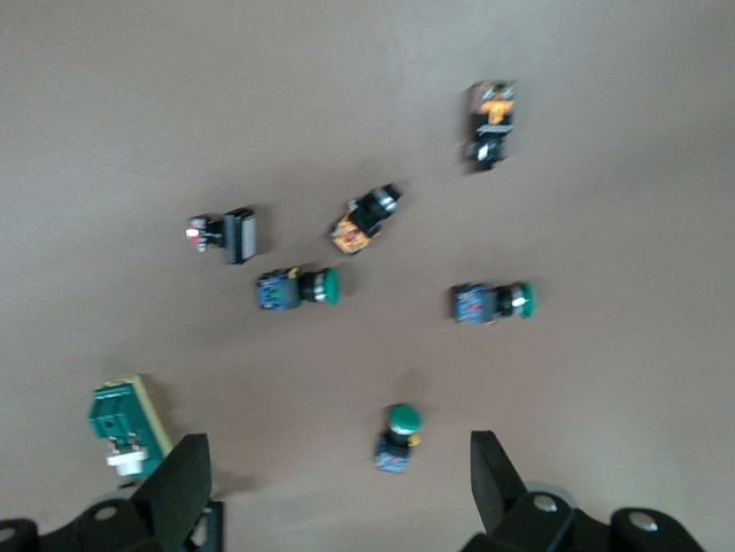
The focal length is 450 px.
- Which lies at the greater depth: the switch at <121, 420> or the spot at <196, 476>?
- It's the switch at <121, 420>.
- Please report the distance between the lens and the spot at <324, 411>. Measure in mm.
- Somewhere near 522 mm.
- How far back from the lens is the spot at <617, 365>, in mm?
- Roughly 504 mm from the viewpoint.
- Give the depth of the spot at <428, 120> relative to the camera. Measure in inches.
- 16.3 in, roughly.
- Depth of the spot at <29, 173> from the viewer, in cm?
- Estimated at 42.8 cm.
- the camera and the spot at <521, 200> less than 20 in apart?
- Yes
